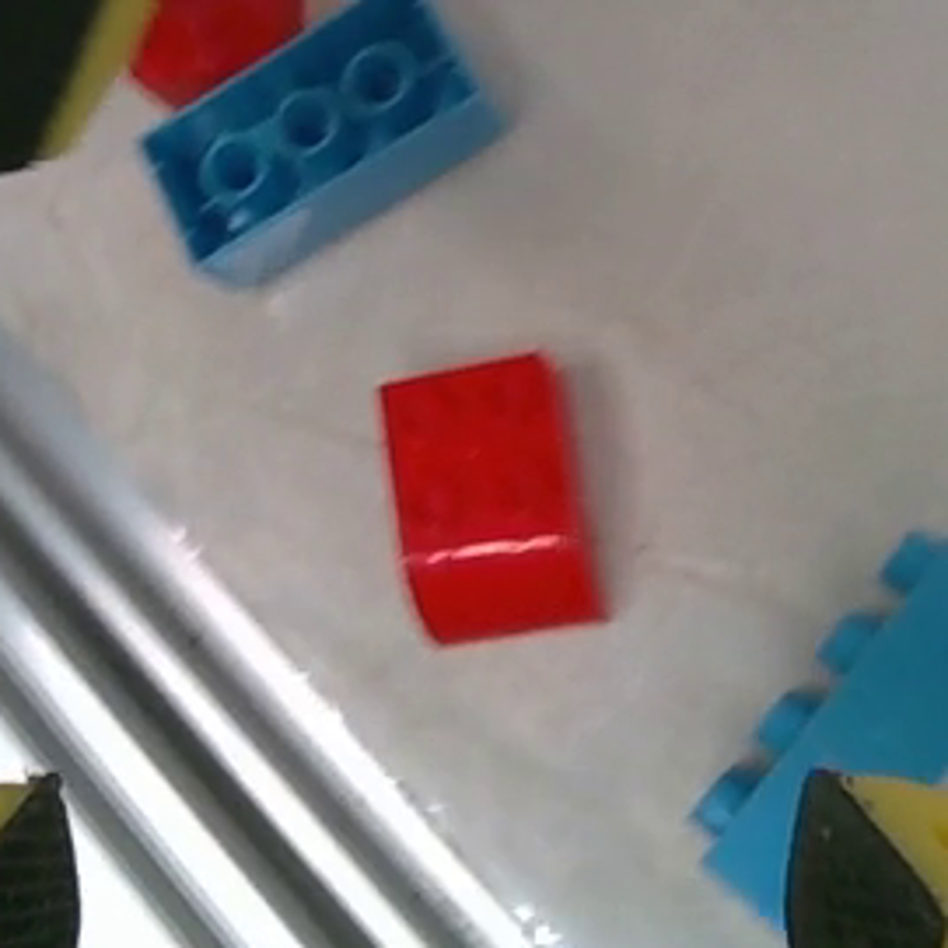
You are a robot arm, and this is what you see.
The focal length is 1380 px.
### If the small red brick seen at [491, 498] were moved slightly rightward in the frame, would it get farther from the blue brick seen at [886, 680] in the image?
no

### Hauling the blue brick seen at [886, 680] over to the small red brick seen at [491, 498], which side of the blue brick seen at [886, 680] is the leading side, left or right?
left

